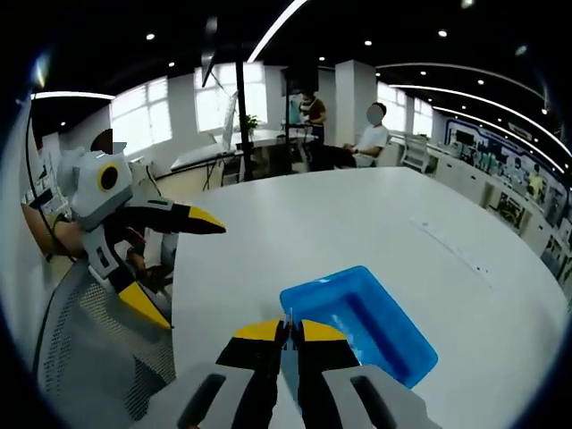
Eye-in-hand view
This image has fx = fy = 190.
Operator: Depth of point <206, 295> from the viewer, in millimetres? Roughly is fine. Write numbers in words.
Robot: two hundred fifty-eight millimetres
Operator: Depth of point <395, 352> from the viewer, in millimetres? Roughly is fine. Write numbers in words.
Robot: one hundred sixty-six millimetres
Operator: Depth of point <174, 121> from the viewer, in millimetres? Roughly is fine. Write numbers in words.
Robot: three thousand six millimetres
